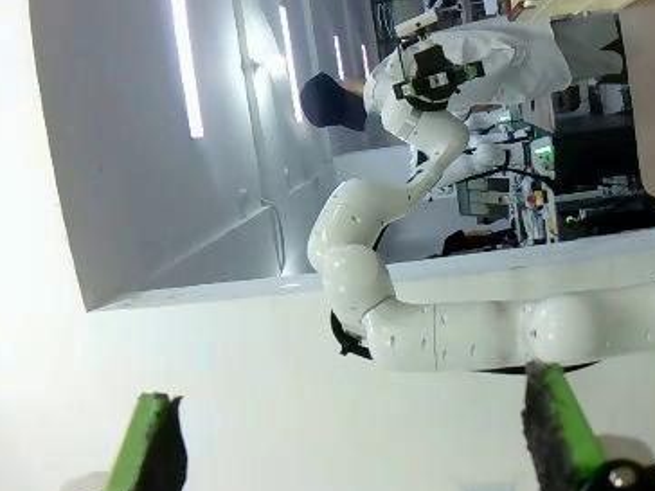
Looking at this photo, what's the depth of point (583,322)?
35.2 inches.
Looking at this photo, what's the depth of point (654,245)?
70.6 inches.
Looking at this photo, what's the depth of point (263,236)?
153.5 inches.
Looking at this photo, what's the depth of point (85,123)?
89.9 inches.
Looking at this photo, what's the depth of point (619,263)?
70.4 inches.
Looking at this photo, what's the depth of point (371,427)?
81.2 inches.
